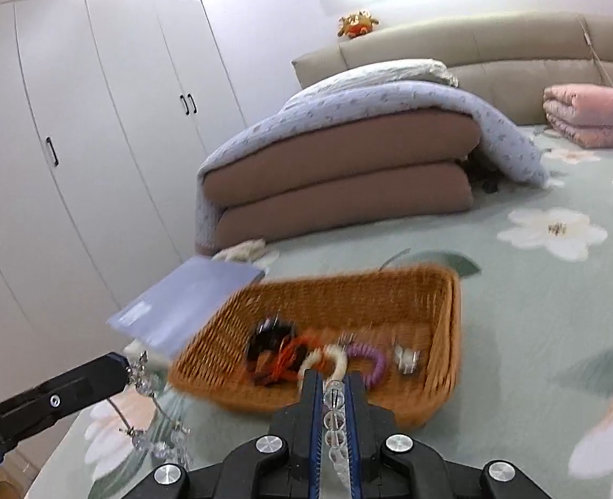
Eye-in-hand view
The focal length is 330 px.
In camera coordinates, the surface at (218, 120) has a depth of 182.1 centimetres.
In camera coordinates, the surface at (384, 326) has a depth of 34.9 centimetres.
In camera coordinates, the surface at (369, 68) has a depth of 113.0 centimetres.
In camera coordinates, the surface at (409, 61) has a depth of 104.7 centimetres.
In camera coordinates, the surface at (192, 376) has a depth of 32.7 centimetres.
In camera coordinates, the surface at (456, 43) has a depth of 124.1 centimetres.
